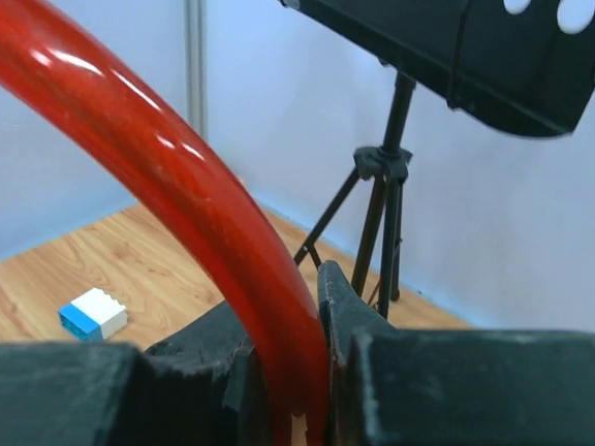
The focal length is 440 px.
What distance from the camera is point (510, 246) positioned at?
0.623m

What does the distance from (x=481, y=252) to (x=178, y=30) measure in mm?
673

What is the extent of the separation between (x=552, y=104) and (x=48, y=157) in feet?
2.516

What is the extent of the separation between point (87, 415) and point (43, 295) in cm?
73.2

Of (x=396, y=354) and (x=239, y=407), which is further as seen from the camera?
(x=239, y=407)

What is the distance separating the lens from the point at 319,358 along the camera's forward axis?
79 mm

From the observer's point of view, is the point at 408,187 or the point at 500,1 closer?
the point at 500,1

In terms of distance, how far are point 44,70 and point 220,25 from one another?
0.852 metres

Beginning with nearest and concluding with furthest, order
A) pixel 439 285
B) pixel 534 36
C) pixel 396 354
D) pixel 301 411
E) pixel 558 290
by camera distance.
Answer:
pixel 396 354, pixel 301 411, pixel 534 36, pixel 558 290, pixel 439 285

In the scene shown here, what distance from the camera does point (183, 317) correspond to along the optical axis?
0.656 m

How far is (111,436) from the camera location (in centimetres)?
3.3

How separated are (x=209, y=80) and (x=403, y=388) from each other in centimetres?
94.1

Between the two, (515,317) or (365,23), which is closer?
(365,23)

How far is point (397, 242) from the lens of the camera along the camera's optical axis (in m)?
0.512

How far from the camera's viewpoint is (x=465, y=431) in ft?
0.098

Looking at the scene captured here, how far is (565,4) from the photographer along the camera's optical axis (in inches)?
9.09

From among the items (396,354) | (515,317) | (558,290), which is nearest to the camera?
(396,354)

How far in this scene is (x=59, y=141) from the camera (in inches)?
30.05

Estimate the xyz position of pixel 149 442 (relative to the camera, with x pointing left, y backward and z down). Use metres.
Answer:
(0.013, -0.042, 0.020)

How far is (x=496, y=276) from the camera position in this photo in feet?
2.150

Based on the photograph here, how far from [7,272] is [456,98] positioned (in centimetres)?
70.4

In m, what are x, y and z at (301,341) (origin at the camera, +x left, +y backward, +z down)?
(-0.001, -0.077, 0.020)

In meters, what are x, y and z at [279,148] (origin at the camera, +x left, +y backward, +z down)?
(0.033, -0.846, -0.143)
